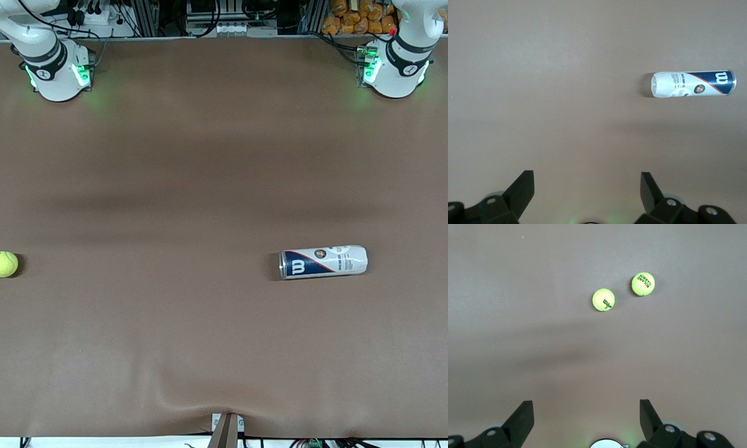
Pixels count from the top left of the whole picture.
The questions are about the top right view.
how wide would u say the can located at x=694, y=84 is
[A] 13.3 in
[B] 7.8 in
[C] 4.6 in
[D] 2.7 in
Answer:
[D] 2.7 in
What distance is the can located at x=694, y=84 from the camera at?
[A] 41.5 in
[B] 19.4 in
Answer:
[B] 19.4 in
